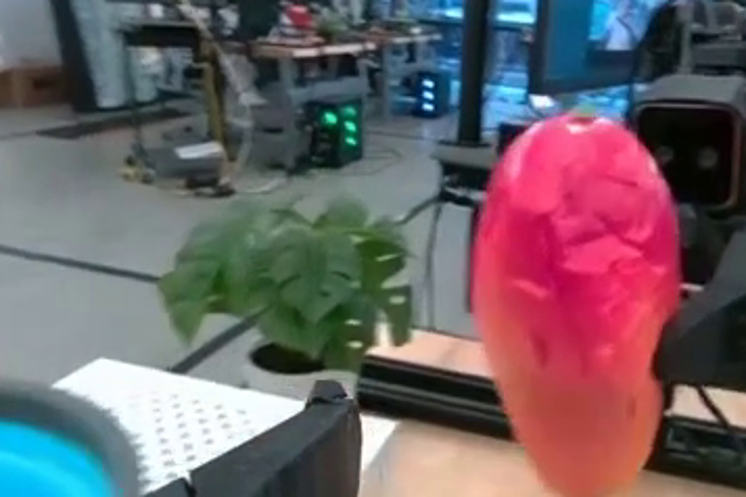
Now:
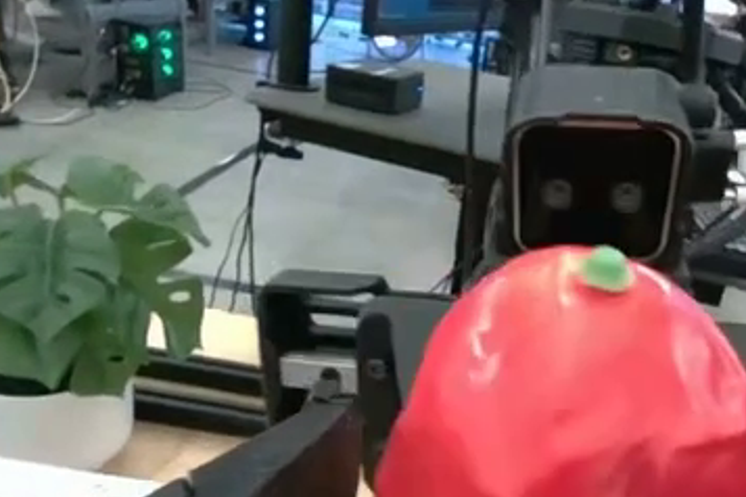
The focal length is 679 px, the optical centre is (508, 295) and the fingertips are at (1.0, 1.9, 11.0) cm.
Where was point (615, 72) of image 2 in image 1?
[706, 78]
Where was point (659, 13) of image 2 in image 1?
out of view
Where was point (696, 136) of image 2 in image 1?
out of view
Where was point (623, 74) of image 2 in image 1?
[712, 79]
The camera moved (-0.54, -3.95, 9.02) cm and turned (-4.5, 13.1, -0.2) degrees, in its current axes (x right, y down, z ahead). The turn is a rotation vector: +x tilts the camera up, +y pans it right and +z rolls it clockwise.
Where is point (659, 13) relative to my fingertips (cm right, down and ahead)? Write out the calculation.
Same point in image 1: out of view, so can't triangulate
Estimated depth ≈ 22.4 cm
Right of the camera = (x - centre x) × depth / focal length = (659 - 508) × 22.4 / 679 = 5.0 cm
Down from the camera = (y - centre y) × depth / focal length = (13 - 295) × 22.4 / 679 = -9.3 cm
Offset = (right, down, depth) - fingertips = (5.0, -9.3, 22.4) - (1.0, 1.9, 11.0) = (4.0, -11.2, 11.4) cm
Between the fingers? no
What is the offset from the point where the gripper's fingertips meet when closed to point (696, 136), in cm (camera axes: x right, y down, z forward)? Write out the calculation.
Same point in image 1: out of view, so can't triangulate
Estimated depth ≈ 18.1 cm
Right of the camera = (x - centre x) × depth / focal length = (696 - 508) × 18.1 / 679 = 5.0 cm
Down from the camera = (y - centre y) × depth / focal length = (136 - 295) × 18.1 / 679 = -4.2 cm
Offset = (right, down, depth) - fingertips = (5.0, -4.2, 18.1) - (1.0, 1.9, 11.0) = (4.0, -6.1, 7.1) cm
Between the fingers? no
